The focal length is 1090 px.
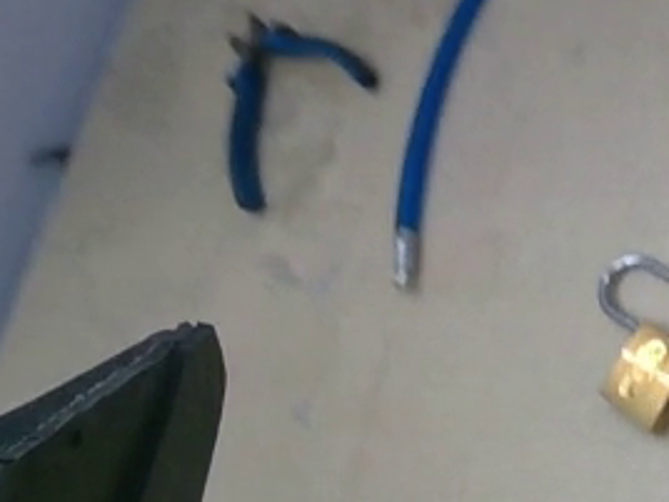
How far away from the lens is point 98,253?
78.9cm

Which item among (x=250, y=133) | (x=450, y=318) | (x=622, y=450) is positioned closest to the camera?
(x=622, y=450)

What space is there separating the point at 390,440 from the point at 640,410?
141 millimetres

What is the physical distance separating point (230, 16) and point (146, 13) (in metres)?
0.12

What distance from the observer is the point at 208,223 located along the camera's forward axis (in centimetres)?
70.7

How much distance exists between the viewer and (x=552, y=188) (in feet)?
1.68

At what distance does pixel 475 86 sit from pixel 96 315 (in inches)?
12.55

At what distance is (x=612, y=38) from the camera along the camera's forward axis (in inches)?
20.41

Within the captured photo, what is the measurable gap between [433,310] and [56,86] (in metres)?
0.48

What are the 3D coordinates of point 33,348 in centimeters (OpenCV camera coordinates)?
(-20.0, 6.4, 80.1)

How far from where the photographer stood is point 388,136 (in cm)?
61.3

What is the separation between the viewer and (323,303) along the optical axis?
600 mm

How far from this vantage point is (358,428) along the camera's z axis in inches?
21.55

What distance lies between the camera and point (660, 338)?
0.43 m

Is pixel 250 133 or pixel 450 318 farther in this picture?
pixel 250 133

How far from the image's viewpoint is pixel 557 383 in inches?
18.53

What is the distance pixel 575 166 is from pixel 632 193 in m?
0.04

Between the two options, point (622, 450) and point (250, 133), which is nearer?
point (622, 450)

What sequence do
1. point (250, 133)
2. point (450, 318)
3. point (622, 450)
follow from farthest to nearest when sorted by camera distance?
1. point (250, 133)
2. point (450, 318)
3. point (622, 450)

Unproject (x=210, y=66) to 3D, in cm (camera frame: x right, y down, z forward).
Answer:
(-8.4, -13.1, 78.2)

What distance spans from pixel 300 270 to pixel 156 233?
0.16 m

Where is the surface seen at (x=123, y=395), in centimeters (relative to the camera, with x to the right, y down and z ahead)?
(-2.1, 1.4, 11.8)
